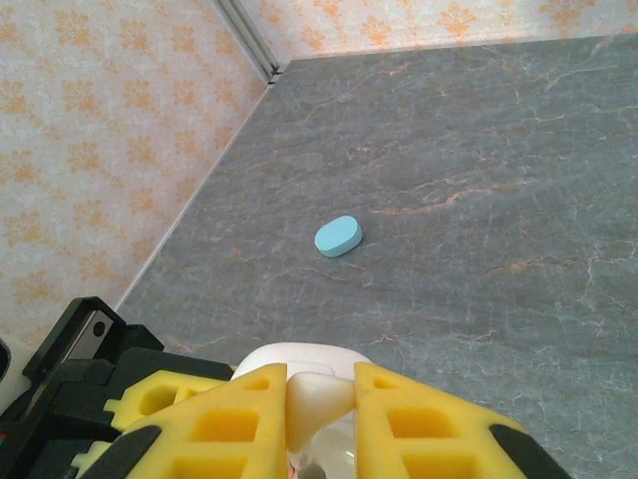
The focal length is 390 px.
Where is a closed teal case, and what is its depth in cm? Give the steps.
Pixel: (338, 237)
Opposite edges: (316, 248), (360, 226)
Span in the image = √((360 - 316)² + (248 - 226)²) = 49 px
Actual span ≈ 6.2 cm
Distance from the camera = focal length × actual span / span in the image = 390 × 6.2 / 49 = 49.3 cm
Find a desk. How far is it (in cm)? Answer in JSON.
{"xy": [518, 180], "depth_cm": 43.7}
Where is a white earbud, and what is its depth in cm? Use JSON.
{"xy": [319, 392], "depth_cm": 8.4}
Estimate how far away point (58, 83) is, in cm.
58.6
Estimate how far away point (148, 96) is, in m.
0.693
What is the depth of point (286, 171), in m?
0.630
